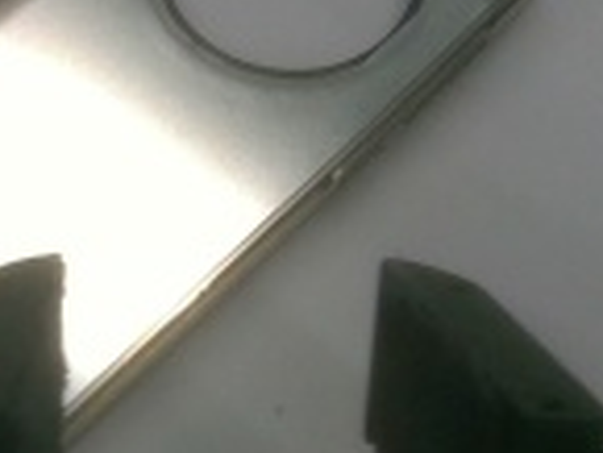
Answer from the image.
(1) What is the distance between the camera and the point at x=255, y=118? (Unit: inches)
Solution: 6.8 inches
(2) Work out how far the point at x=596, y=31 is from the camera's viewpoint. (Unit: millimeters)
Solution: 192 millimeters
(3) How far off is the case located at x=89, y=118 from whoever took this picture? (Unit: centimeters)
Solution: 16.7 centimeters
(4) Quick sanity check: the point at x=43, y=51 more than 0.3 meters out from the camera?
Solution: no
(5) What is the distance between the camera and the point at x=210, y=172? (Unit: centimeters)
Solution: 16.6 centimeters
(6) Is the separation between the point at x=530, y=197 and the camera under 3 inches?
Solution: no
